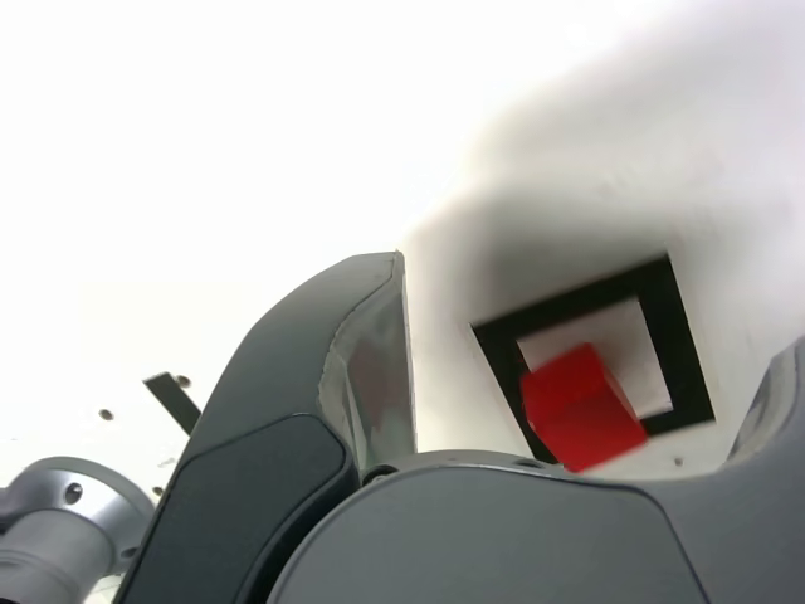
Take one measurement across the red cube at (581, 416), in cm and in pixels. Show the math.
Real span: about 5.4 cm
Endpoints: (548, 361), (607, 460)
Apparent span = sqrt((607 - 548)^2 + (460 - 361)^2) = 115 px
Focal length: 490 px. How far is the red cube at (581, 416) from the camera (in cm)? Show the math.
Distance = focal length * real span / apparent span = 490 * 5.4 / 115 = 23.0 cm
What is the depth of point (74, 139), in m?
0.228
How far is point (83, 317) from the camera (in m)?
0.273
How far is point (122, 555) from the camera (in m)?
0.333
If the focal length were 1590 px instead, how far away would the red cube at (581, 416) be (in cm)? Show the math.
Distance = focal length * real span / apparent span = 1590 * 5.4 / 115 = 74.7 cm
